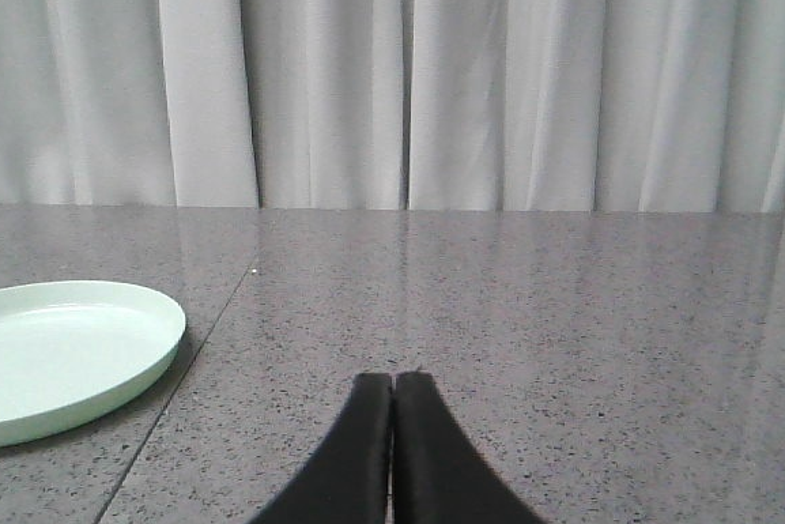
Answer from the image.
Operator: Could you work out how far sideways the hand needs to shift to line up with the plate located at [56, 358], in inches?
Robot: 8.1 inches to the left
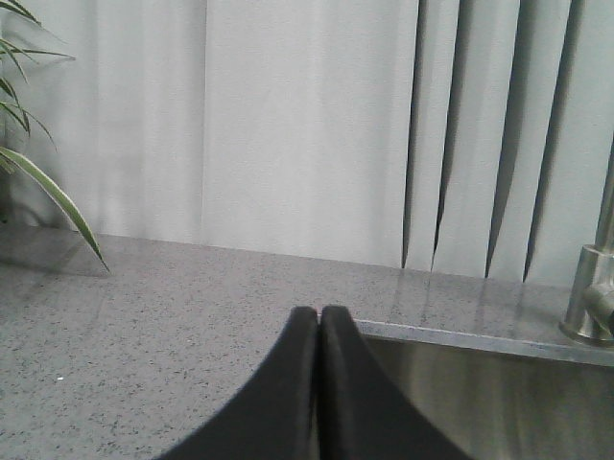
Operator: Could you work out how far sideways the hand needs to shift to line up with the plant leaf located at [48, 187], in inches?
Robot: 9.4 inches to the left
